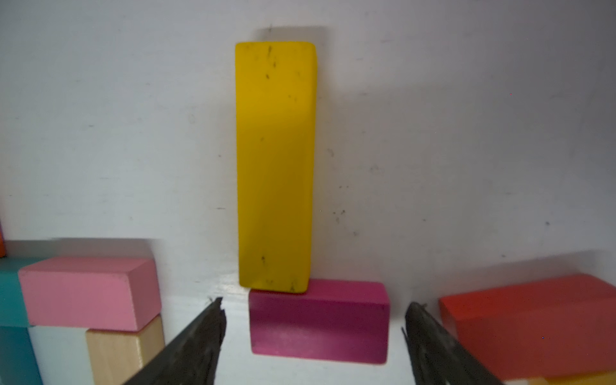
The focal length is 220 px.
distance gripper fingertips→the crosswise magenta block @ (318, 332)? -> around 0.007 m
